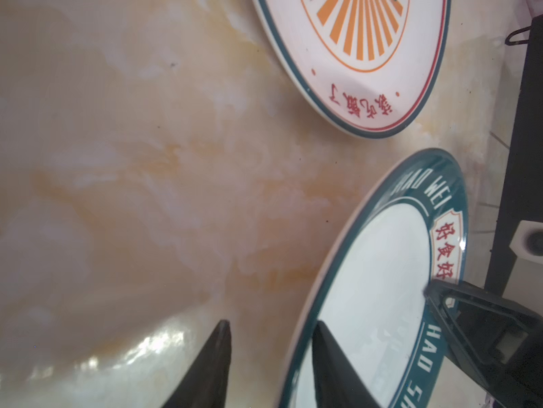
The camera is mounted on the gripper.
Question: Need the farther of the surface at (379, 265) and the surface at (15, 155) from the camera.
Answer: The surface at (379, 265)

Question: What's the distance from my viewpoint to the surface at (136, 390)? Roughly is fine.
Answer: Roughly 96 mm

Question: How far into the scene is the surface at (522, 285), counting from the camera? Roughly is fine.
Answer: Roughly 206 mm

Question: How much is the distance from the surface at (149, 102) to the surface at (190, 303)? Roughly is fine.
Answer: Roughly 81 mm

Question: Find the distance between the surface at (196, 188) and the camera. Roughly is fine.
Answer: Roughly 99 mm

Question: How far off is the surface at (196, 188) from the surface at (15, 155)? Roughly is fine.
Answer: Roughly 54 mm

Question: what is distance of the surface at (190, 303) to the camera
Roughly is fine.
Answer: Roughly 105 mm

Question: I want to know how far the surface at (149, 102) is from the camera. Roughly is fine.
Answer: Roughly 85 mm

